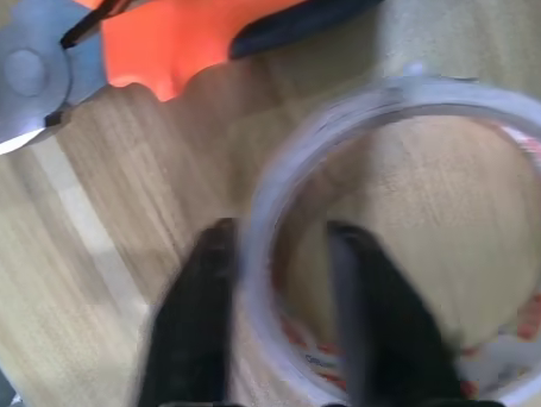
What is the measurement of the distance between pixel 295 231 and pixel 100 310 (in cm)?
6.1

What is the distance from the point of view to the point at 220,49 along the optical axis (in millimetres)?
99

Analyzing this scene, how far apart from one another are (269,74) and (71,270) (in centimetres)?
7.7

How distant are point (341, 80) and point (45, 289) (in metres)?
0.099

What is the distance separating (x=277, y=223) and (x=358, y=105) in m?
0.033

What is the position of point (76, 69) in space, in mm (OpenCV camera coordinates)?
(-42, -29, 100)

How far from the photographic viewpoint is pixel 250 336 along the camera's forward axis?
13.6 centimetres

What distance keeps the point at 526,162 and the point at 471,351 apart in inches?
2.15

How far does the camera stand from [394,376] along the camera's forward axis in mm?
79

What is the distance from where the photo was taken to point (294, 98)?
11.6 centimetres

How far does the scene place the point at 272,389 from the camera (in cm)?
14.1

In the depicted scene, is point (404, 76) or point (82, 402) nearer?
point (404, 76)

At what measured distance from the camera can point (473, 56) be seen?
112 mm

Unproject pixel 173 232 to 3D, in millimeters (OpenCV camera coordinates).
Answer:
(-26, 8, 127)

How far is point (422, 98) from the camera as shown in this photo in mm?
104

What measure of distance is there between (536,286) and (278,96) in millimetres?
86

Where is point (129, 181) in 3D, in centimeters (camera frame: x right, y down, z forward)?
(-3.7, -0.6, 12.2)

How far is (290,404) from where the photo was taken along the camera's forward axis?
143 mm

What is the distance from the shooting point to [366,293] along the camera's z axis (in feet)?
0.315
